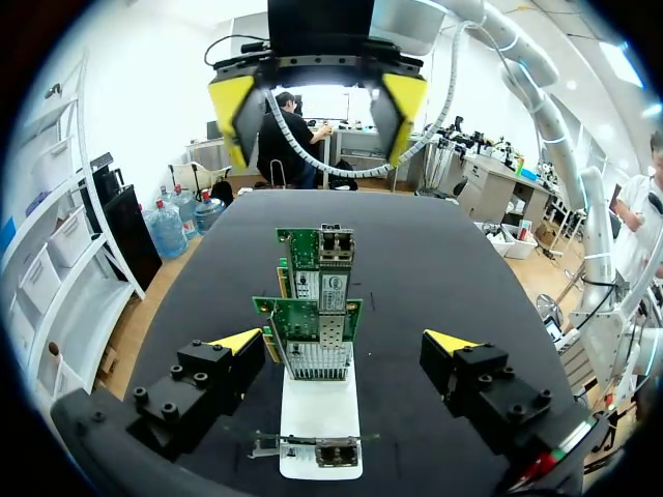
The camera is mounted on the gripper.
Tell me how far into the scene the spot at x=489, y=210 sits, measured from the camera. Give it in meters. 1.663 meters.
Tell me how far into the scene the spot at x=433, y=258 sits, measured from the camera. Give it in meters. 0.407 meters.
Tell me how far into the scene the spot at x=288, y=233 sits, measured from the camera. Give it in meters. 0.181 meters.
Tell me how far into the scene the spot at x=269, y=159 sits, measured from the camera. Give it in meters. 1.672 meters.
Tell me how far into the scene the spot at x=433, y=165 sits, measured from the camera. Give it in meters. 2.272 meters.
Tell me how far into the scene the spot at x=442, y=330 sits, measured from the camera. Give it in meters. 0.275 meters.
